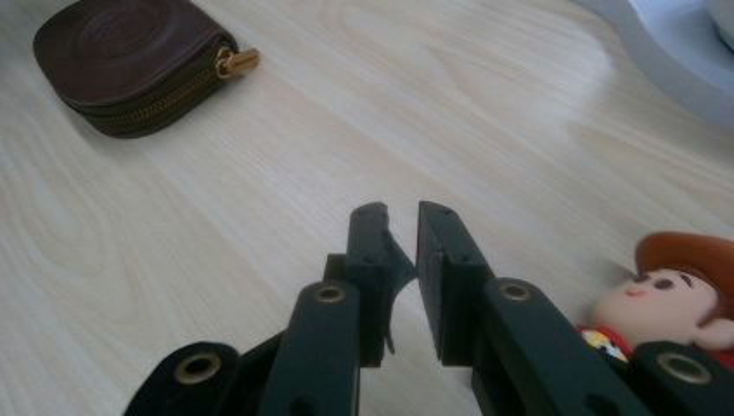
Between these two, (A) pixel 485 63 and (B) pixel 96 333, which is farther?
(A) pixel 485 63

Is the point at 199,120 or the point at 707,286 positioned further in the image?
the point at 199,120

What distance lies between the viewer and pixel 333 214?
0.16m

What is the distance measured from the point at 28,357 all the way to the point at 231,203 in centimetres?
9.5

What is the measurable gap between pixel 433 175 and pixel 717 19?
13.7 cm

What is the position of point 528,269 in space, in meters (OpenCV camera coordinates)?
(0.062, 0.023, 0.142)

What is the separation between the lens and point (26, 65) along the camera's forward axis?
24.1cm

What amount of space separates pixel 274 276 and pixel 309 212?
0.03 meters

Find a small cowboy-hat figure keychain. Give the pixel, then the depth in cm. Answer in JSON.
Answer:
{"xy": [676, 295], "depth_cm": 10.7}

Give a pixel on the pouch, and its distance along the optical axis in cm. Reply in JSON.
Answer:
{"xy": [122, 52], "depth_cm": 19.0}

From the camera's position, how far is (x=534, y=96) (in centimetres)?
18.5

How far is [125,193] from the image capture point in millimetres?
181

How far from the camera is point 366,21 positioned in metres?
0.23

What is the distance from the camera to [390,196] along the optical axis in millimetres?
164

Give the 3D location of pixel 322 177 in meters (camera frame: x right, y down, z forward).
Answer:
(-0.020, -0.014, 0.173)

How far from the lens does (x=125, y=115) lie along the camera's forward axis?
18.1 cm

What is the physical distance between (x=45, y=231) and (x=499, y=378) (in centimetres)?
20.5

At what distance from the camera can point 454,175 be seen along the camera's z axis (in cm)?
16.7

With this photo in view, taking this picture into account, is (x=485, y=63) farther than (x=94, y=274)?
Yes
